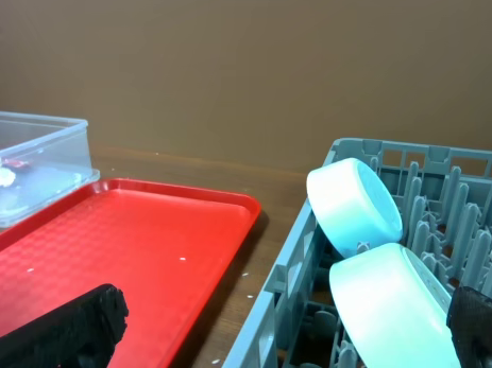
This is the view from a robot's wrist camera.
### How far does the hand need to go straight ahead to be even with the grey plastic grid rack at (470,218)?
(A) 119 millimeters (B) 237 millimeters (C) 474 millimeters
B

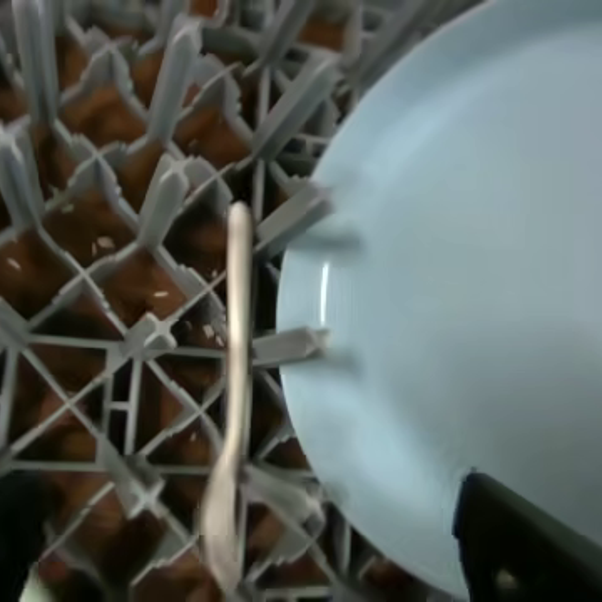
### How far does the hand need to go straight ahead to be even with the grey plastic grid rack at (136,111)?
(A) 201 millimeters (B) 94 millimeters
A

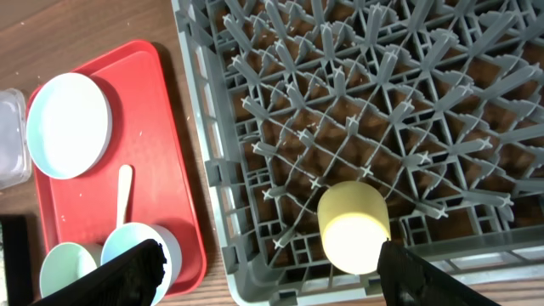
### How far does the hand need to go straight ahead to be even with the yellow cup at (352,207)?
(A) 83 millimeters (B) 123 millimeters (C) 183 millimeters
B

